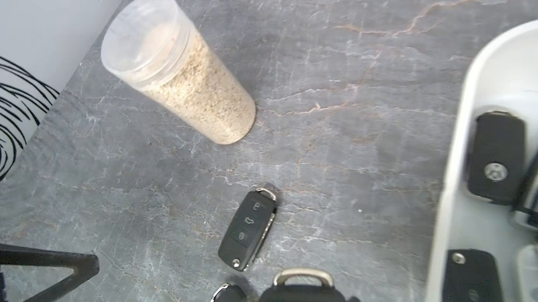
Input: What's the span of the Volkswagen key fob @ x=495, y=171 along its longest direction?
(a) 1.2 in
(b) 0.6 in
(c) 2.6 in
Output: (c) 2.6 in
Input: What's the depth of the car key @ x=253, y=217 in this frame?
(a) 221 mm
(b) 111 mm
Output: (a) 221 mm
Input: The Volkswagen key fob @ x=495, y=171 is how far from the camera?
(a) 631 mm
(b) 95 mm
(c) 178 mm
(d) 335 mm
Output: (c) 178 mm
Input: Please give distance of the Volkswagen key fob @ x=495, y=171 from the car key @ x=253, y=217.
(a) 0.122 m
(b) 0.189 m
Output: (b) 0.189 m
